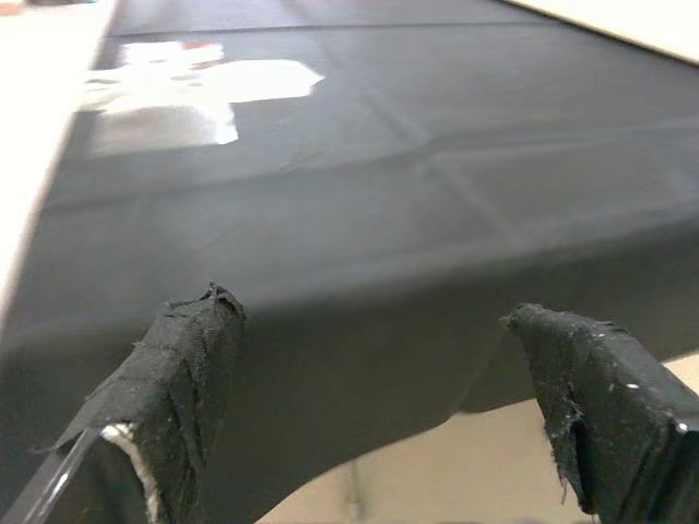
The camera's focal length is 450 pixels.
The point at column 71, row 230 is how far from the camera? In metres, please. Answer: 0.161 metres
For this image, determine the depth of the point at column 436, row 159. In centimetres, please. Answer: 20.7 centimetres
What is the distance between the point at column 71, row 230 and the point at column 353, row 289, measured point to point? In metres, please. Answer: 0.105 metres
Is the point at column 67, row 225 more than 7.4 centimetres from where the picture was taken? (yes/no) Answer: Yes
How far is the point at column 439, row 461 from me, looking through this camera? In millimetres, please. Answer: 165 millimetres
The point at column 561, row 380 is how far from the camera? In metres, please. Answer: 0.083 metres
